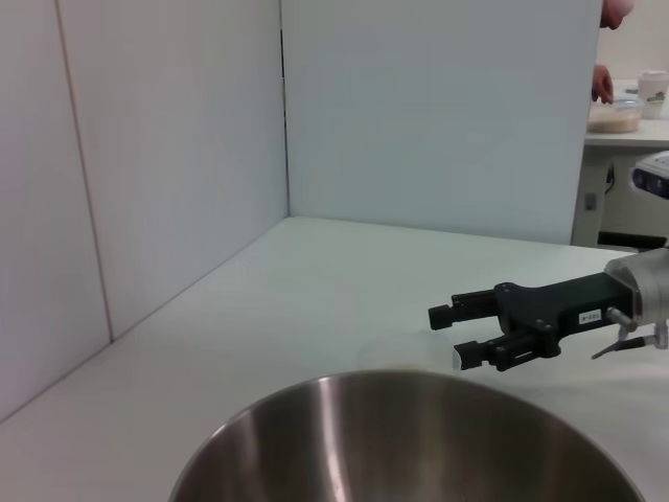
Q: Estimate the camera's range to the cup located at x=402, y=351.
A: approx. 59.0 cm
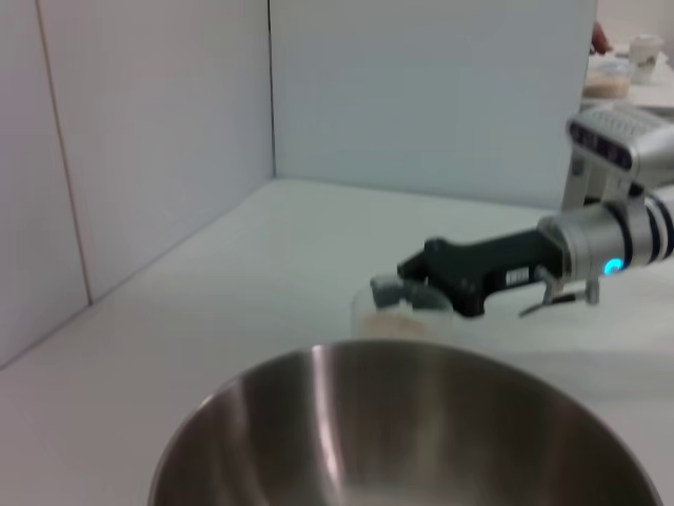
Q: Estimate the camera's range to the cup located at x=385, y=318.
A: approx. 46.1 cm
